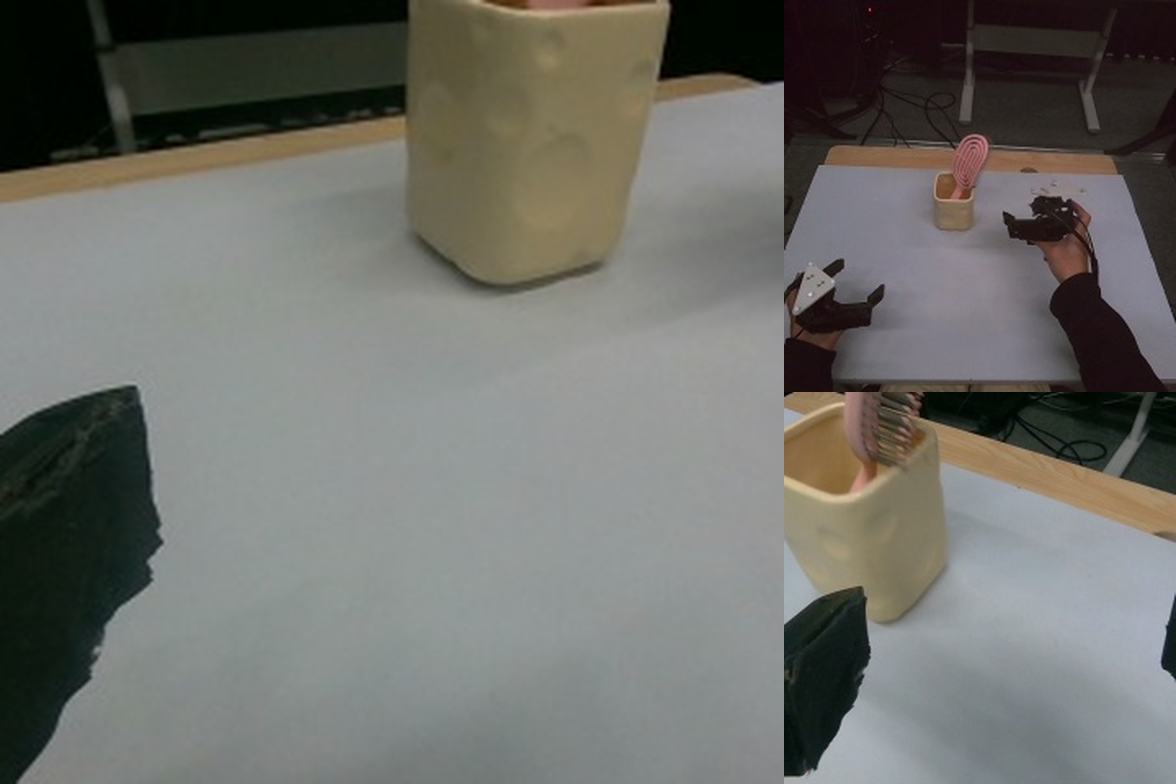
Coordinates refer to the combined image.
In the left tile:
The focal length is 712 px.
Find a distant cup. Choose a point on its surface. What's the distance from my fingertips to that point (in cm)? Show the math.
Where the fingertips would meet: pixel (495, 440), depth ≈ 11.4 cm
Distant cup: pixel (537, 138), depth ≈ 26.4 cm
Forward = object depth - fingertip depth = 26.4 - 11.4 = 15.0 cm
Right of the fingertips ≈ 2.9 cm
Down from the fingertips ≈ -10.3 cm
Straight-line distance = √(forward² + right² + down²) = √(15.0² + 2.9² + (-10.3)²) = 18.4 cm
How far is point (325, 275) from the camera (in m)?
0.317
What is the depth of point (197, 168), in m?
0.431
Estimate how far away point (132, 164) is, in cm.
43.9
